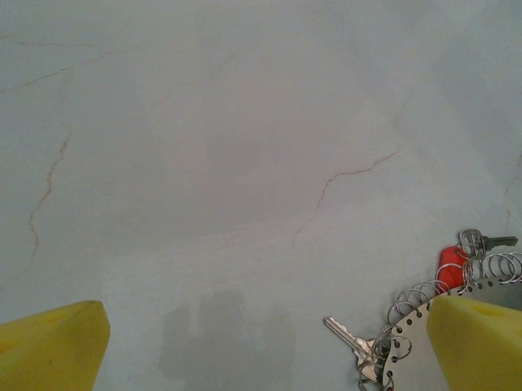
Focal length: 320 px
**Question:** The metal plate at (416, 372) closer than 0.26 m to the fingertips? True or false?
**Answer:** true

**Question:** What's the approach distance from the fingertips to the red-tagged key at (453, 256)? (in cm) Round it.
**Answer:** roughly 14 cm

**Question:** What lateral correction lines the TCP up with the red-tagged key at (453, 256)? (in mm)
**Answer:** 148 mm to the right

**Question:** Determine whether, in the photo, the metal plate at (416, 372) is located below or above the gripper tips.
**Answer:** below

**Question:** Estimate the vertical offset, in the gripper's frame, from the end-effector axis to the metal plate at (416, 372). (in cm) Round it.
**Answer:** 13 cm down

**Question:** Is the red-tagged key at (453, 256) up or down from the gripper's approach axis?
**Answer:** down

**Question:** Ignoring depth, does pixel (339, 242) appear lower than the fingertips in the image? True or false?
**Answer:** false

